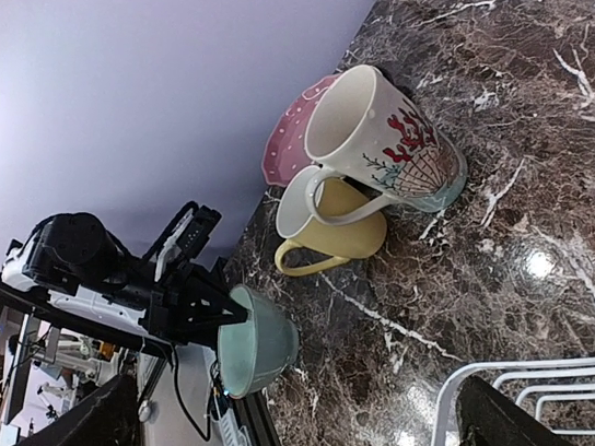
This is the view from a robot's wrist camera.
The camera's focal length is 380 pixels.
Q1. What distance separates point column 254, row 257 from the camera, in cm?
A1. 67.5 cm

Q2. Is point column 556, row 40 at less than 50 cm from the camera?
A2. yes

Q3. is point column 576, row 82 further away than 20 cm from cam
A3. yes

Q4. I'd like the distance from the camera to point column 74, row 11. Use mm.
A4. 524 mm

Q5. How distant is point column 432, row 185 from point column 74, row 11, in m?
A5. 0.665 m

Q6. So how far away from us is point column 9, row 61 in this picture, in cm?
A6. 51.2 cm

